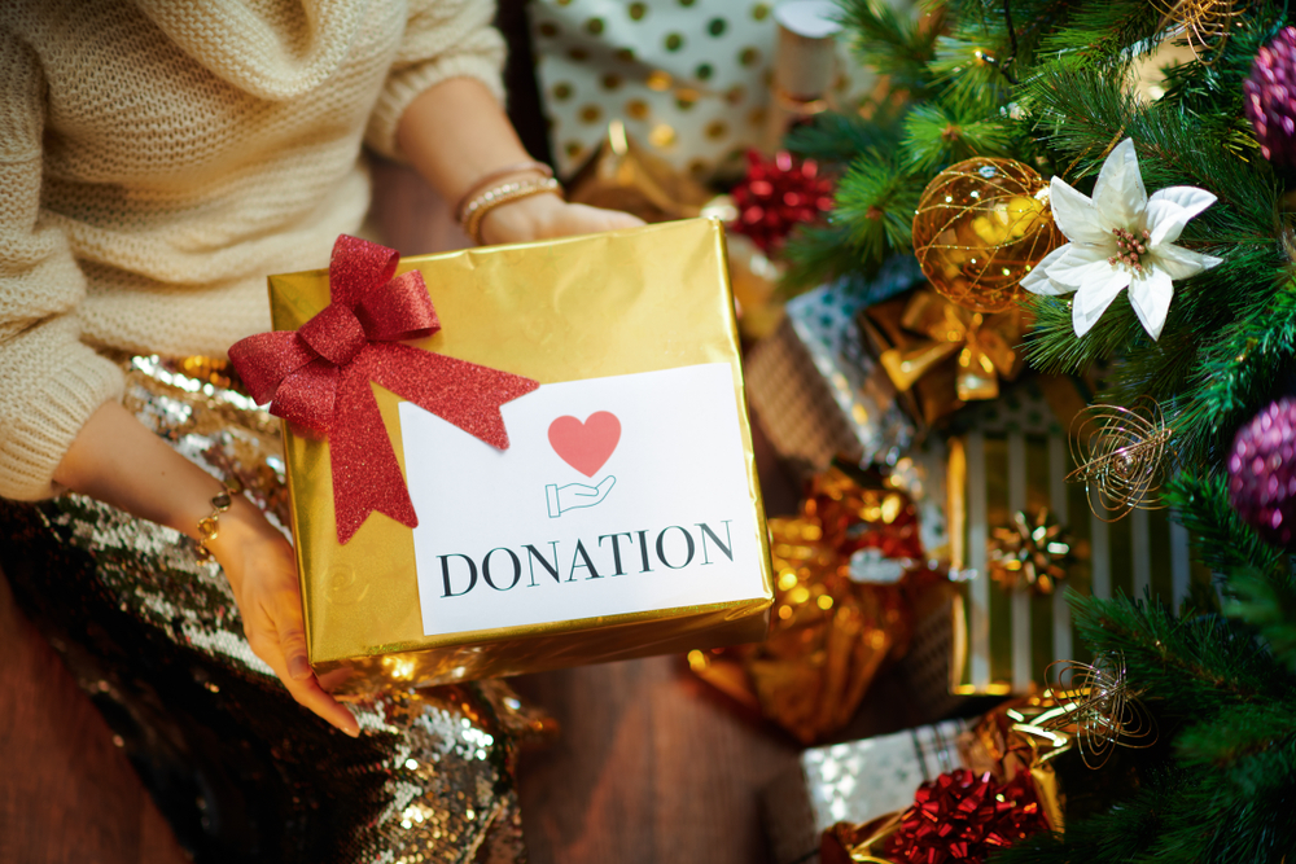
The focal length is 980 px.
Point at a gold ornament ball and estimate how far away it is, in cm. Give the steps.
Position in the image: (984, 231)
Edge pixels: (957, 302), (1011, 159)
Apparent size = sqrt((1011 - 957)**2 + (302 - 159)**2) = 153 px
Actual size ~ 9.3 cm
Depth = focal length * actual size / apparent size = 980 * 9.3 / 153 = 59.6 cm
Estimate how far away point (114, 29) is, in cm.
59.7
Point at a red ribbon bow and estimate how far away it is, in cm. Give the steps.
Position in the image: (362, 356)
Edge pixels: (333, 248), (416, 522)
Apparent size = sqrt((416 - 333)**2 + (522 - 248)**2) = 286 px
Actual size ~ 17.1 cm
Depth = focal length * actual size / apparent size = 980 * 17.1 / 286 = 58.6 cm
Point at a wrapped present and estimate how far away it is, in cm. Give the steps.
Position in the image: (519, 456)
Edge pixels: (289, 468), (748, 444)
Apparent size = sqrt((748 - 289)**2 + (468 - 444)**2) = 460 px
Actual size ~ 27.0 cm
Depth = focal length * actual size / apparent size = 980 * 27.0 / 460 = 57.5 cm
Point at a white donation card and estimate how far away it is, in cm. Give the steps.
Position in the image: (585, 503)
Edge pixels: (414, 536), (745, 472)
Apparent size = sqrt((745 - 414)**2 + (536 - 472)**2) = 337 px
Actual size ~ 19.7 cm
Depth = focal length * actual size / apparent size = 980 * 19.7 / 337 = 57.3 cm
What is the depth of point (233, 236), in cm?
68.9
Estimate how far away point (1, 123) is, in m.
0.57
